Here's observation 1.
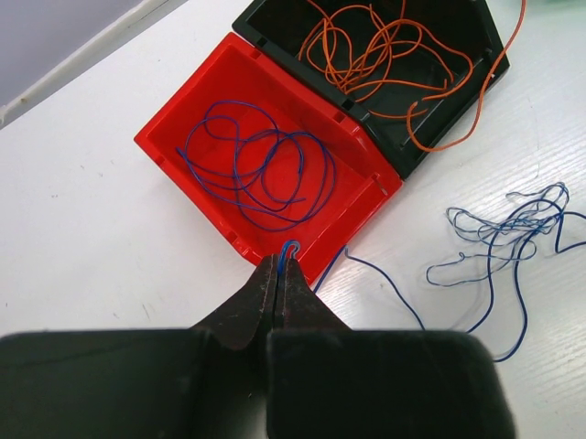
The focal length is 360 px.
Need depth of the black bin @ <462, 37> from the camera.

26.9 centimeters

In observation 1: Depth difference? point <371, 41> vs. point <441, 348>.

28.4 centimeters

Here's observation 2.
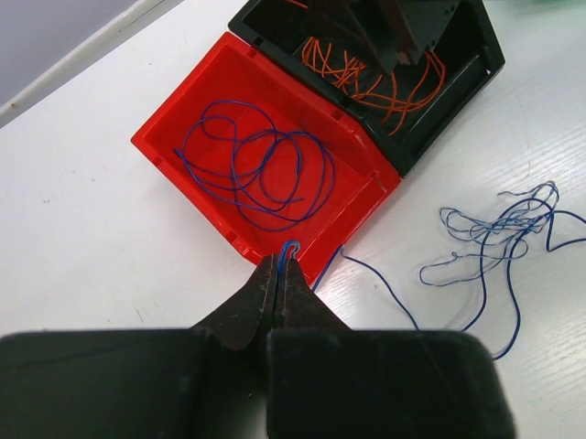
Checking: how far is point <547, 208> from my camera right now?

27.4 centimeters

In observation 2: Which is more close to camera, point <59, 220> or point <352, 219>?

Point <352, 219>

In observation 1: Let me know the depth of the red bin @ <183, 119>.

29.7 centimeters

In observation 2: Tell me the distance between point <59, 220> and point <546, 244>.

47.2 centimeters

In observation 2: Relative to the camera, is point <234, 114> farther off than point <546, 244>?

Yes

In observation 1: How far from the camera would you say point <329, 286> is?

30.6 centimeters

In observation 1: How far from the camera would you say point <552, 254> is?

26.6 centimeters

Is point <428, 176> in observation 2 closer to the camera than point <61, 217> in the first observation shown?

Yes

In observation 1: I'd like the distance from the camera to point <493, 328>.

26.8 centimeters

